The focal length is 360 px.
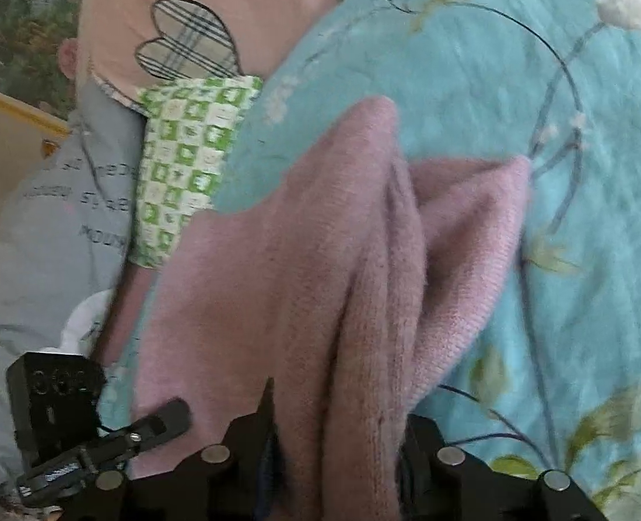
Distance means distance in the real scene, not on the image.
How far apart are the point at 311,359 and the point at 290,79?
0.37 meters

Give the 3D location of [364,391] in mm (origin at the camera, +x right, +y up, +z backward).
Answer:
(11, -33, -85)

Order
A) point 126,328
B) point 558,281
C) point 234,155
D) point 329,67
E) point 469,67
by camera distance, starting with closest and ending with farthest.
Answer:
point 558,281 < point 469,67 < point 329,67 < point 234,155 < point 126,328

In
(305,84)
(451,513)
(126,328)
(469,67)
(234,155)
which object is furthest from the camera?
(126,328)

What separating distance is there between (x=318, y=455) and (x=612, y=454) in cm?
8.8

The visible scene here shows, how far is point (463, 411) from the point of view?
10.5 centimetres

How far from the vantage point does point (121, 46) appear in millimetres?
451

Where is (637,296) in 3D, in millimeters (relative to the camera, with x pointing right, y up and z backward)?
(99, -8, -79)

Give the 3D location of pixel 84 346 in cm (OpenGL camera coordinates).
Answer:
(-38.2, -12.8, -47.4)

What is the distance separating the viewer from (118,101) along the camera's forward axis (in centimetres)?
56.7

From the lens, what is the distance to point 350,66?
10.72 inches

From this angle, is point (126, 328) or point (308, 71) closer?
point (308, 71)

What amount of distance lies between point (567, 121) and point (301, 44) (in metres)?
0.36

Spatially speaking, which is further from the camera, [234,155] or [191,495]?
[234,155]

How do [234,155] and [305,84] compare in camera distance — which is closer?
[305,84]

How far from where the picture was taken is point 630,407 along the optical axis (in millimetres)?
68

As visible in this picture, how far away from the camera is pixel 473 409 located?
0.10 m

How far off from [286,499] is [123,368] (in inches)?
23.34

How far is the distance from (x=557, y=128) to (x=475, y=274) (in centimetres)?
8.1

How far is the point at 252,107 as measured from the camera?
1.526 feet

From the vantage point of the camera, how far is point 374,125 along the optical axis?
0.416 feet

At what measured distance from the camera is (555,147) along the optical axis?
0.396ft
